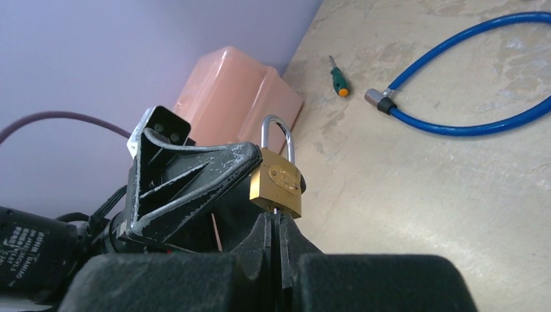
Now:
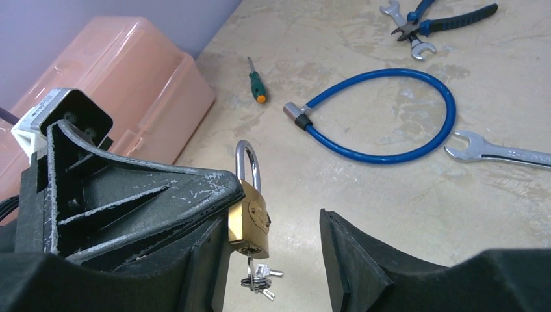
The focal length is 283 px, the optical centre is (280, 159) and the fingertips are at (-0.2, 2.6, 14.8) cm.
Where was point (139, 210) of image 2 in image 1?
[190, 184]
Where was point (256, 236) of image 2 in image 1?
[277, 195]
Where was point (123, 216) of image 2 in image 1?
[181, 189]
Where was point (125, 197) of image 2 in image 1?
[179, 175]
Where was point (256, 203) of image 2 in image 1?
[280, 167]
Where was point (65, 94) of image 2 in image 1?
[153, 111]
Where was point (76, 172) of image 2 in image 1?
[155, 164]
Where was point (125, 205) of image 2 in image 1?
[180, 180]
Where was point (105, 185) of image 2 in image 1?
[173, 170]
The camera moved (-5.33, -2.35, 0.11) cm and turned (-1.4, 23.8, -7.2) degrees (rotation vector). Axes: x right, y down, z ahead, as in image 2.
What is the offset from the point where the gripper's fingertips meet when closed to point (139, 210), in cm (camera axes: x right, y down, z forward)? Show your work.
Same point in image 1: (190, 184)
Lens distortion: small
With the camera's turn undone = (190, 184) rotated by (1.4, -23.8, 7.2) degrees = (28, 159)
Parallax in x = 28 − 139 = -111 px
Pixels from centre = 28 − 280 = -252 px
Depth = (focal length × move right − pixels from centre × move ahead) / parallax = (283 × (-5.33) − (-252) × 0.11) / (-111) = (-1508.39 − (-27.72)) / (-111) = -1480.67 / (-111) = 13.3 cm
Right of the camera = (x − centre x) × depth / focal length = (139 − 280) × 13.3 / 283 = -6.6 cm
Down from the camera = (y − centre y) × depth / focal length = (210 − 159) × 13.3 / 283 = 2.4 cm
Offset = (right, down, depth) − fingertips = (-6.6, 2.4, 13.3) − (-0.2, 2.6, 14.8) = (-6.4, -0.2, -1.5) cm
Would the fingertips close on that exact spot? no
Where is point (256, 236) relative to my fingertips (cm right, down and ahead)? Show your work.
Same point in image 1: (277, 195)
Lens distortion: small
With the camera's turn undone = (277, 195) rotated by (1.4, -23.8, 7.2) degrees = (147, 182)
Parallax in x = 147 − 256 = -109 px
Pixels from centre = 147 − 280 = -133 px
Depth = (focal length × move right − pixels from centre × move ahead) / parallax = (283 × (-5.33) − (-133) × 0.11) / (-109) = (-1508.39 − (-14.63)) / (-109) = -1493.76 / (-109) = 13.7 cm
Right of the camera = (x − centre x) × depth / focal length = (256 − 280) × 13.7 / 283 = -1.2 cm
Down from the camera = (y − centre y) × depth / focal length = (236 − 159) × 13.7 / 283 = 3.7 cm
Offset = (right, down, depth) − fingertips = (-1.2, 3.7, 13.7) − (-0.2, 2.6, 14.8) = (-1.0, 1.1, -1.1) cm
Would the fingertips close on that exact spot? yes
